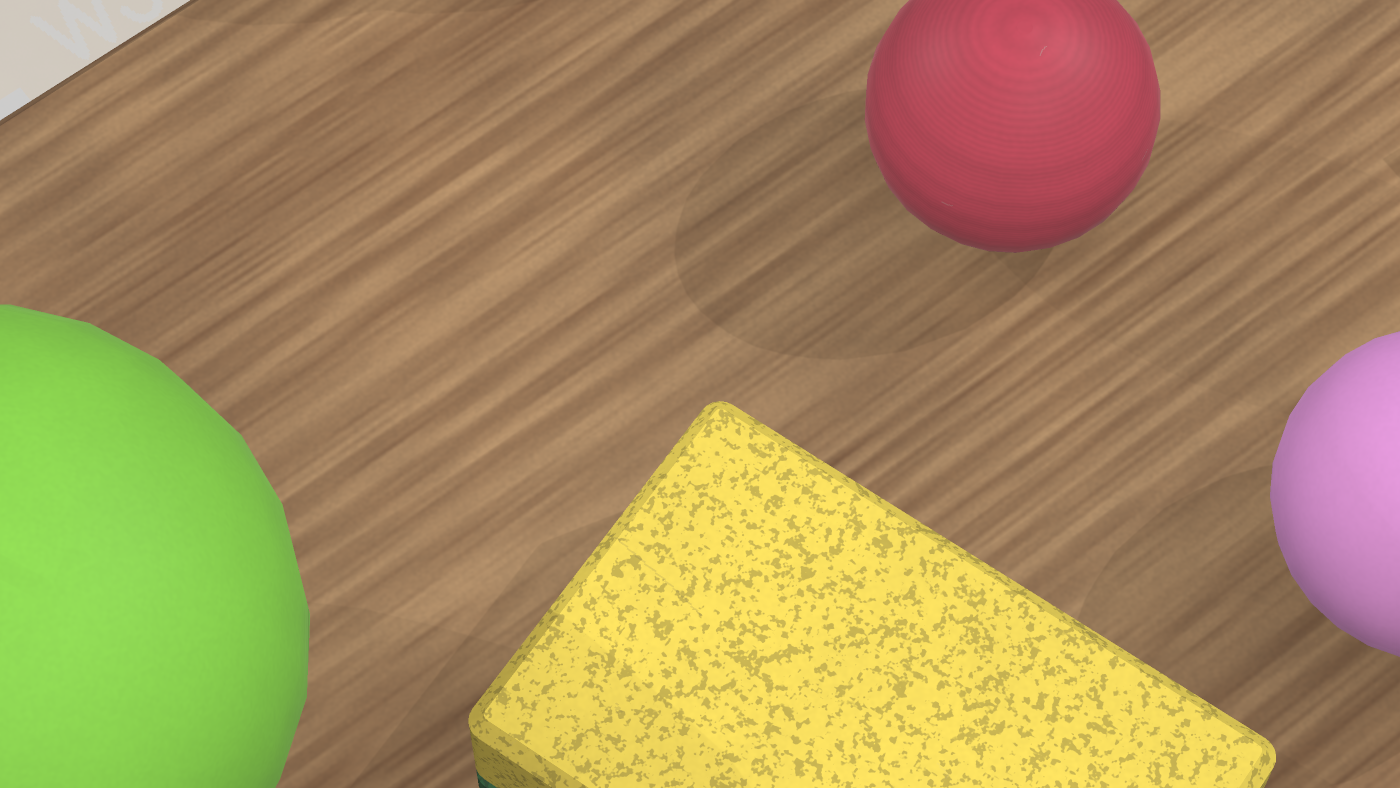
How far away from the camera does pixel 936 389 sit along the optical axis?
0.473 meters

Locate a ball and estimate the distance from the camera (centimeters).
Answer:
[1012, 116], 45.0 centimeters

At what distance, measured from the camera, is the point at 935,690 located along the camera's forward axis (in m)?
0.428

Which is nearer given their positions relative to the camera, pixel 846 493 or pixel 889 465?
pixel 846 493

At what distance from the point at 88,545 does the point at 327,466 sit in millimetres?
85

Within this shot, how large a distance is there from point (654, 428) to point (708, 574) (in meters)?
0.041

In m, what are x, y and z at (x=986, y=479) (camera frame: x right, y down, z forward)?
(0.039, 0.012, 0.468)

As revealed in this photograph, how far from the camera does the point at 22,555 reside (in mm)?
382

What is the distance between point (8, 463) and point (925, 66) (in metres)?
0.136

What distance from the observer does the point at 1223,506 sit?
46.6 cm

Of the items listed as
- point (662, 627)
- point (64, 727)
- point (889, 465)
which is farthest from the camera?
point (889, 465)

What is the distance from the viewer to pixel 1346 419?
1.413 ft

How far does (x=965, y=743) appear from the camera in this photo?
1.393 feet

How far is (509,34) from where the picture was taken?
1.633 feet

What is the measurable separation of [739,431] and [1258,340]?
8.0 centimetres

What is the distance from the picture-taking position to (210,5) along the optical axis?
0.500 metres

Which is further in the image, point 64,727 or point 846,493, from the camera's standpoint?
point 846,493

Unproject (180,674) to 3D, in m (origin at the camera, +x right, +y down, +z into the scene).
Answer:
(-0.058, 0.031, 0.389)
